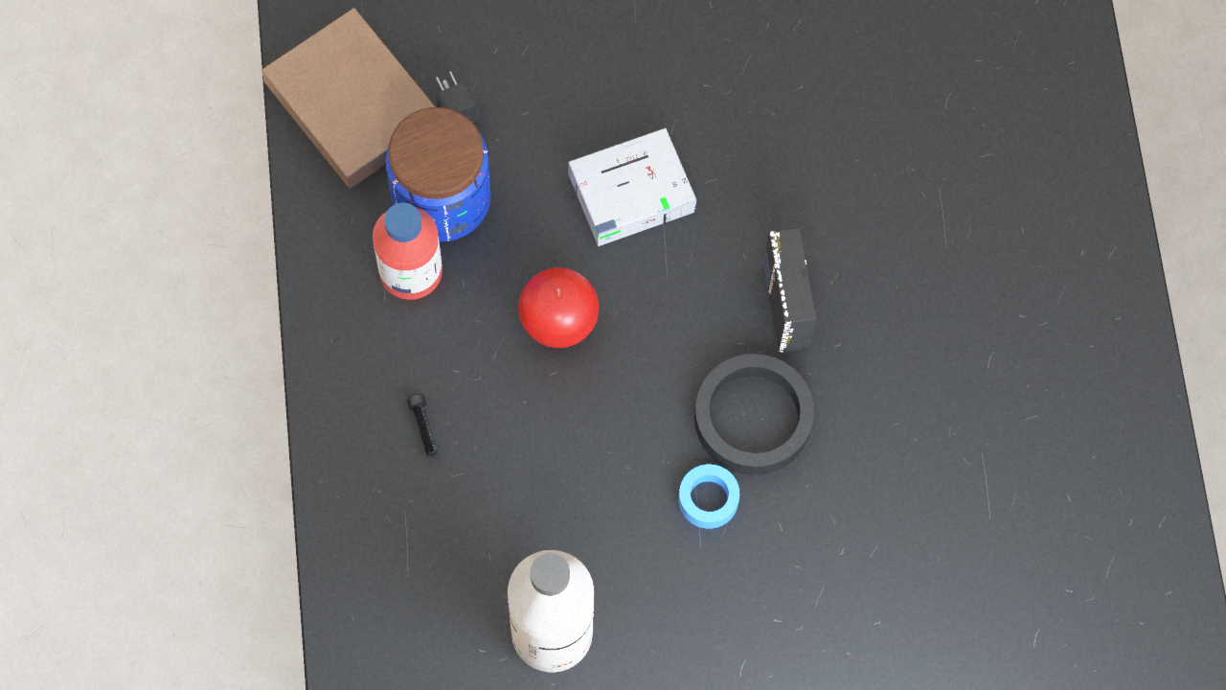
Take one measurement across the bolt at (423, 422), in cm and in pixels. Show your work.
Physical size ≈ 5.3 cm
Edges: (414, 395), (434, 454)
Size in pixels = sqrt((434 - 414)^2 + (454 - 395)^2) = 62 px
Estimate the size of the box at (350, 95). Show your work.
Physical size ≈ 12.0 cm
Edges: (306, 40), (388, 142)
Size in pixels = sqrt((388 - 306)^2 + (142 - 40)^2) = 131 px
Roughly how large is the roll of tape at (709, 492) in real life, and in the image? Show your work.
Physical size ≈ 5.3 cm
Edges: (709, 465), (709, 527)
Size in pixels = 527 - 465 = 62 px
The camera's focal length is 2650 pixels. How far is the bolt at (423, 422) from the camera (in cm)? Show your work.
Distance from the camera = focal length * physical size / size in pixels = 2650 * 5.3 / 62 = 226.5 cm
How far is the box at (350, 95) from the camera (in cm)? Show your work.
Distance from the camera = focal length * physical size / size in pixels = 2650 * 12.0 / 131 = 242.7 cm
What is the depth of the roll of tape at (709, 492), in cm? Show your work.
Distance from the camera = focal length * physical size / size in pixels = 2650 * 5.3 / 62 = 226.5 cm
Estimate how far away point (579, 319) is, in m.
2.21
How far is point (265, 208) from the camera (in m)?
3.14
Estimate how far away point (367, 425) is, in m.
2.23
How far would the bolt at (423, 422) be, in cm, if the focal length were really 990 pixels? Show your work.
Distance from the camera = focal length * physical size / size in pixels = 990 * 5.3 / 62 = 84.6 cm
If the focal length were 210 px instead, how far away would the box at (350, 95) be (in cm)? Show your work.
Distance from the camera = focal length * physical size / size in pixels = 210 * 12.0 / 131 = 19.2 cm
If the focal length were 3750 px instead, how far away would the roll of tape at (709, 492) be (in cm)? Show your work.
Distance from the camera = focal length * physical size / size in pixels = 3750 * 5.3 / 62 = 320.6 cm
